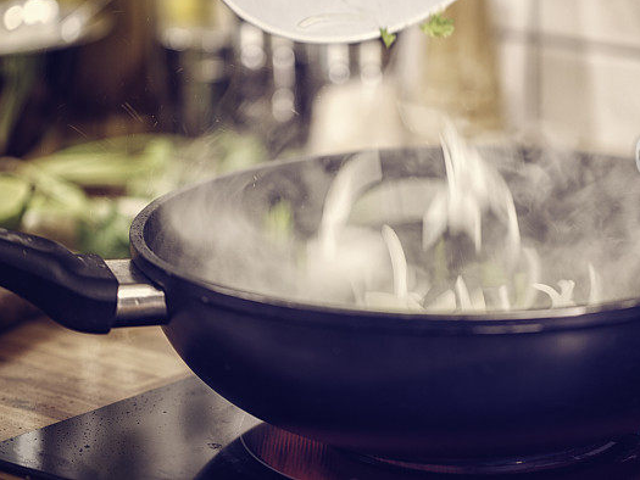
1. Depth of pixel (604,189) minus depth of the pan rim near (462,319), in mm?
About 199 millimeters.
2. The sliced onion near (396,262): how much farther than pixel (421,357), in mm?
About 226 millimeters.
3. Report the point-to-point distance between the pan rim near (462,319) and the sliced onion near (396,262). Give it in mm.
About 236 millimeters.
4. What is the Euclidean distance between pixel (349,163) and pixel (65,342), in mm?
About 165 millimeters.
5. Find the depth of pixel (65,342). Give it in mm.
About 819 millimeters.
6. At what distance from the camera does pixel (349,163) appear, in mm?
About 812 millimeters.
